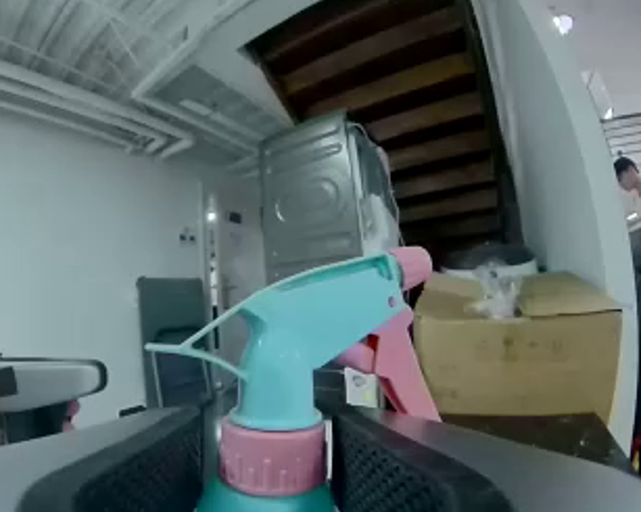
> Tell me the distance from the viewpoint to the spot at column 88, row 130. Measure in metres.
1.931 m
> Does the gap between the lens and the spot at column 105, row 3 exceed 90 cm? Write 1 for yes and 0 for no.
1
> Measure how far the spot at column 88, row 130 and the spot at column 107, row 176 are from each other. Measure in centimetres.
39.9 cm
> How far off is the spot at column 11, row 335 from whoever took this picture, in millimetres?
1399 mm
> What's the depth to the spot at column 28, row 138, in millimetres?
1611 mm
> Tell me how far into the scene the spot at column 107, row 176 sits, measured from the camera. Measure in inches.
84.8 in
